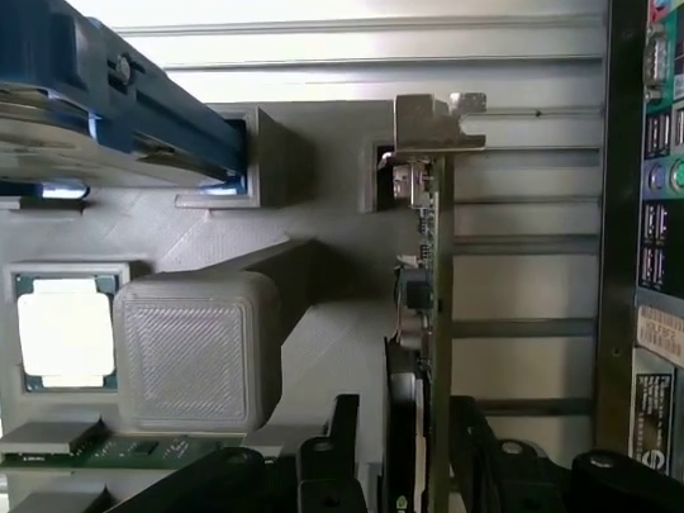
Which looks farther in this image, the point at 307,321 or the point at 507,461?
the point at 307,321

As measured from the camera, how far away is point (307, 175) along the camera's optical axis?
0.744ft

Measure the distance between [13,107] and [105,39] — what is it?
2.0cm

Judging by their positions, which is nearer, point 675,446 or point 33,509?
point 675,446

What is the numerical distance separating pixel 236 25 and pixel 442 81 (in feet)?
0.318

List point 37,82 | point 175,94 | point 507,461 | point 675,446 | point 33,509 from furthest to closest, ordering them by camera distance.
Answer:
point 33,509 > point 675,446 > point 175,94 > point 507,461 > point 37,82

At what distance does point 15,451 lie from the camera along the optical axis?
0.728ft

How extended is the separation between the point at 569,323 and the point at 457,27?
0.477 feet

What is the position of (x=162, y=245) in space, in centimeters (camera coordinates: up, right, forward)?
(0.5, -8.3, 23.4)

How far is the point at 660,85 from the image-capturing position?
189 millimetres

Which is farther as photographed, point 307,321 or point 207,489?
point 307,321

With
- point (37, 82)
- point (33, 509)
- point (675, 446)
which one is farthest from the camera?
point (33, 509)

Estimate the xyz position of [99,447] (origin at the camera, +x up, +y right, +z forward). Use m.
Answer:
(-0.088, -0.112, 0.230)

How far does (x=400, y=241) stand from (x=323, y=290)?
4.2 cm

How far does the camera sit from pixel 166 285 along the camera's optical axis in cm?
9.1

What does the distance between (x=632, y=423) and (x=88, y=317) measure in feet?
0.811

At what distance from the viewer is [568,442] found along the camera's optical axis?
232 mm

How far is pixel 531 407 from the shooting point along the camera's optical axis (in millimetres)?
233

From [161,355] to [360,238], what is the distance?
0.475 feet

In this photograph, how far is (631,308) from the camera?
0.685ft

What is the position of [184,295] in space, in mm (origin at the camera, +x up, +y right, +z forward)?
(-7, -28, 90)

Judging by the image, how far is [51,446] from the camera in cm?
22.0

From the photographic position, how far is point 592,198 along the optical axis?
22.3 cm
